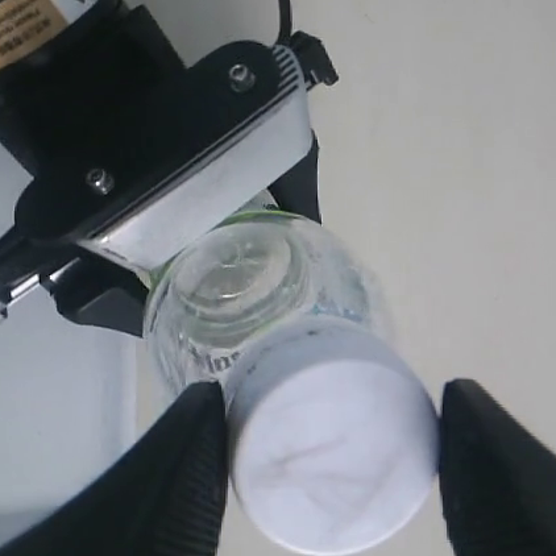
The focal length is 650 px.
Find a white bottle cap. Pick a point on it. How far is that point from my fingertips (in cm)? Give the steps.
Where the fingertips would meet: pixel (332, 431), depth ≈ 12.0 cm
White bottle cap: pixel (335, 426), depth ≈ 10.2 cm
Ahead = object depth - fingertip depth = 10.2 - 12.0 = -1.8 cm
Right of the fingertips ≈ 0.0 cm
Down from the fingertips ≈ -0.6 cm
Distance = √(ahead² + right² + down²) = √((-1.8)² + 0.0² + (-0.6)²) = 1.9 cm
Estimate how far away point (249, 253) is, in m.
0.18
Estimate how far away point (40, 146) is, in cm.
19.5
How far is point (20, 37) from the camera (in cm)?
19.1
